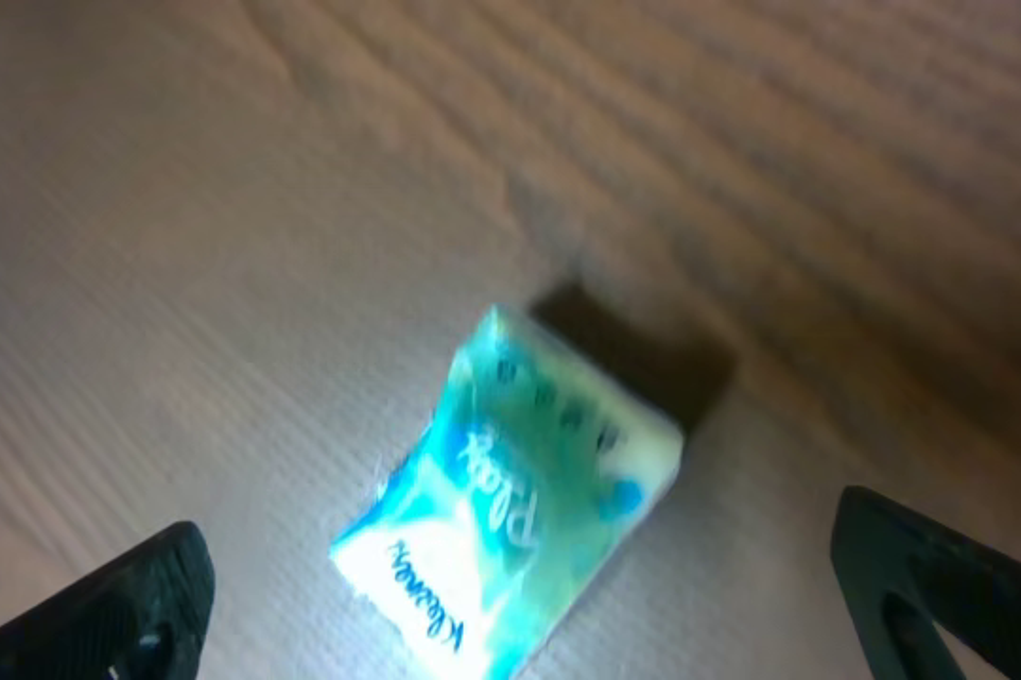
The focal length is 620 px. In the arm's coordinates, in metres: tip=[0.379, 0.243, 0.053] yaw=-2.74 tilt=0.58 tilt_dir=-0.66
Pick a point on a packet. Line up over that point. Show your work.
Packet: at (536, 473)
Where the gripper would land: (548, 521)
Error right in the picture ≈ -0.002 m
Error up in the picture ≈ 0.010 m
Picture right, in the arm's axes = (cos(yaw), sin(yaw)) = (cos(-2.74), sin(-2.74)) = (-0.920, -0.391)
Picture up, in the arm's axes = (-sin(yaw), cos(yaw)) = (0.391, -0.920)
Move = error right × picture right + error up × picture up = -0.002 × (-0.920, -0.391) + 0.010 × (0.391, -0.920) = (0.006, -0.008) m
New position = tip + move = (0.379, 0.243) + (0.006, -0.008) = (0.385, 0.235) m
Length of the move = √(0.006² + (-0.008)²) = 0.010 m
Lined up before moving (within 0.02 m)? 0.010 < 0.02, so yes
